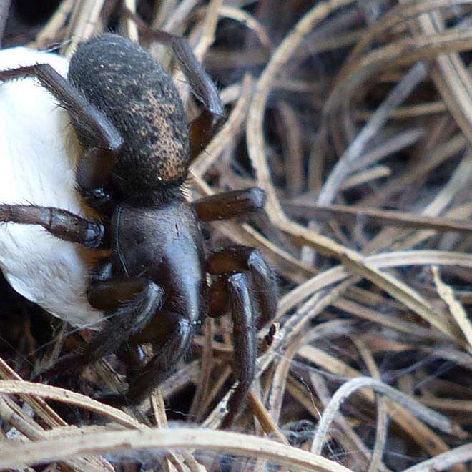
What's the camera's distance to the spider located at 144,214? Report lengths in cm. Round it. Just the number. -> 6
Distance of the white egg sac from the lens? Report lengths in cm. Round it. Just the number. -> 6
